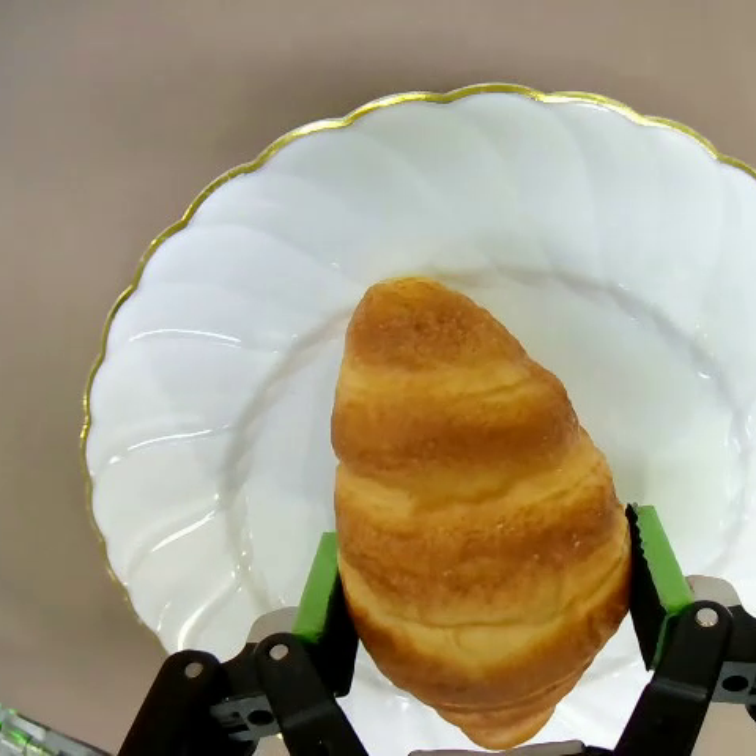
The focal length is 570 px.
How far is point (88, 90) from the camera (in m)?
0.11
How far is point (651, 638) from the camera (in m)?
0.11
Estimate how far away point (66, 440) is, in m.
0.15
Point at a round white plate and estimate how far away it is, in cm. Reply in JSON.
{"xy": [695, 315], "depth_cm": 12.3}
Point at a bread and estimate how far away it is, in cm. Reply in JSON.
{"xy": [466, 522], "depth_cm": 10.7}
